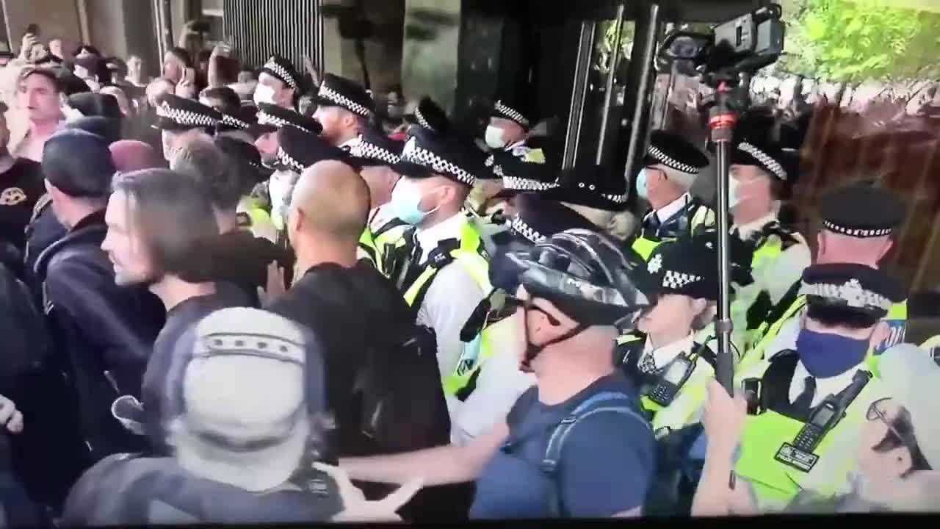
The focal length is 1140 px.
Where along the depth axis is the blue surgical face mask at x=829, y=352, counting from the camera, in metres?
2.594 m
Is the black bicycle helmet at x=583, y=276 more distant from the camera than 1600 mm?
Yes
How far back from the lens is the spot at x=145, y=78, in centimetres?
242.5 cm
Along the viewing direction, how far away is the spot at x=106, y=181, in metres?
2.437 m
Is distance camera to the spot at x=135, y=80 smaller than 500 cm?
Yes
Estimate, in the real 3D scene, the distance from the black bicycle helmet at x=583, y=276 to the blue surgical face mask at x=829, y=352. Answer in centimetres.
59.8 cm
